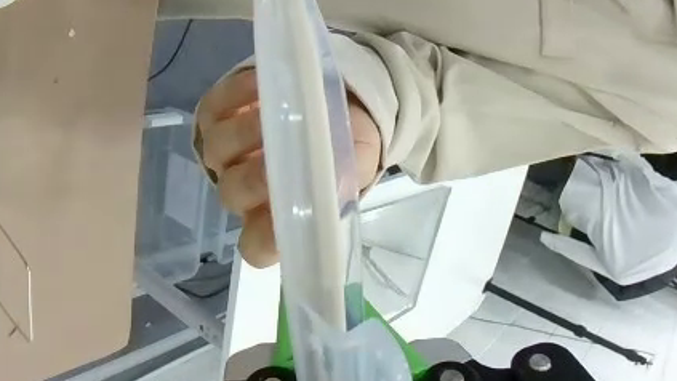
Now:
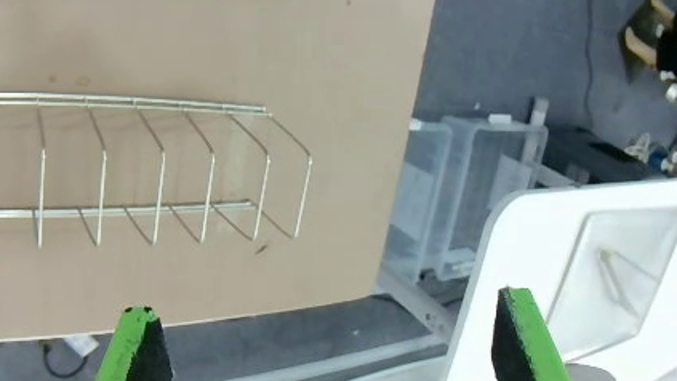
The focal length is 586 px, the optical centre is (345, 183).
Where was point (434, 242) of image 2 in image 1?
[209, 227]
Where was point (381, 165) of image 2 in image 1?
[115, 228]
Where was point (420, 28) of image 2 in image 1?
[136, 89]
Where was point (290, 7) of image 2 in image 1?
out of view
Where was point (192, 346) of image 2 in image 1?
out of view
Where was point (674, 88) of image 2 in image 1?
hidden
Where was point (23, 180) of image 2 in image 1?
out of view
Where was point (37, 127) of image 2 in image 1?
out of view
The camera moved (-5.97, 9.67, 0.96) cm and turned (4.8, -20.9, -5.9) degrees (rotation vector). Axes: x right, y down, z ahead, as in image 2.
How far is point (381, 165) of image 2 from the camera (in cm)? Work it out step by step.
Same point in image 1: (115, 228)
Lens distortion: too large to triangulate
Depth by eye ≈ 57.8 cm
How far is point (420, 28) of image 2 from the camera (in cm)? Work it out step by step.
Same point in image 1: (136, 89)
Lens distortion: too large to triangulate
Depth by eye ≈ 54.0 cm
